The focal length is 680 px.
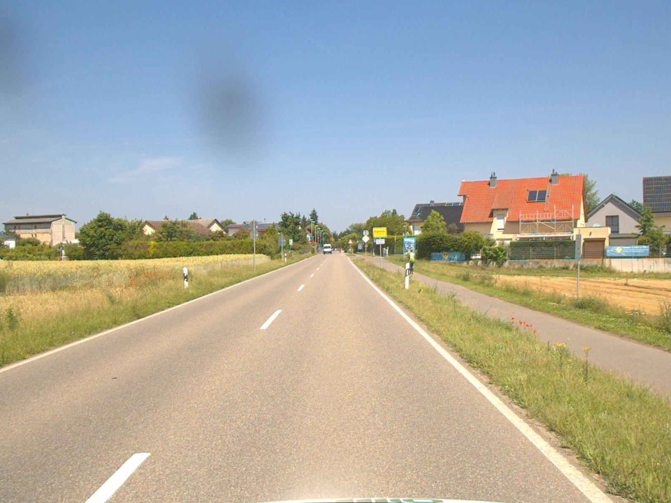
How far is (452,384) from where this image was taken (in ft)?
24.9

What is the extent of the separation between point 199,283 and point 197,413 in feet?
75.3

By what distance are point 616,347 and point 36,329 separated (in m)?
11.2

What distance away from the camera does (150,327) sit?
45.6ft

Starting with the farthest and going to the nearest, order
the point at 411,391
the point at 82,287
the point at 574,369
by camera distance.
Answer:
the point at 82,287, the point at 574,369, the point at 411,391

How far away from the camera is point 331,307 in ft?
56.7

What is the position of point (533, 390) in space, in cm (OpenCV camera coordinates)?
(199, 133, 676)

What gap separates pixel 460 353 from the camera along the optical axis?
9764 mm

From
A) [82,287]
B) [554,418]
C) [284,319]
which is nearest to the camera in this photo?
[554,418]

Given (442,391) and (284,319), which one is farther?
(284,319)

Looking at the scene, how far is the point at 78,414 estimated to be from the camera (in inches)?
254

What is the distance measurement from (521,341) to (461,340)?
905 mm

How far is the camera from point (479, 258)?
243 ft

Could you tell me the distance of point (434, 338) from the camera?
11.5 metres

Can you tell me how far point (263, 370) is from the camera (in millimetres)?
8549

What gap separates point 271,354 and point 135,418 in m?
3.64

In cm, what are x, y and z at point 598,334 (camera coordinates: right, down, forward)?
(598, 180, 1526)

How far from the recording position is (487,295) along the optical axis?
90.7 ft

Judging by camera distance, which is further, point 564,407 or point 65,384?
point 65,384

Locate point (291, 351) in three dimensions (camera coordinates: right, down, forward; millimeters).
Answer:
(-654, 1409, 10023)

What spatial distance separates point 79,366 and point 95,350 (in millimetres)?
1558

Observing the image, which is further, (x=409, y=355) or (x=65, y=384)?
(x=409, y=355)

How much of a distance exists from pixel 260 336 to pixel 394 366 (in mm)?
3560
